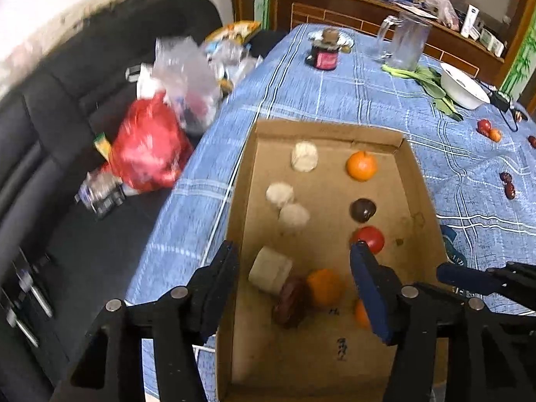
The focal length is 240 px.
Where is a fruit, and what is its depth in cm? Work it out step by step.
Position in the image: (361, 167)
Opposite edges: (347, 160), (376, 172)
Size in the image = √((376 - 347)² + (172 - 160)²) = 31 px
Physical size ≈ 3.7 cm
Depth = focal length · physical size / size in the image = 240 · 3.7 / 31 = 28.6 cm
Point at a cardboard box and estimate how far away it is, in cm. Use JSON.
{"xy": [273, 368], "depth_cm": 15.5}
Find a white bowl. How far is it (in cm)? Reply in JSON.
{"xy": [460, 86], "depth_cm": 39.1}
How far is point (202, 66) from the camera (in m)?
0.66
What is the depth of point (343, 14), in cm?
89.3
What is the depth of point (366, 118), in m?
0.37
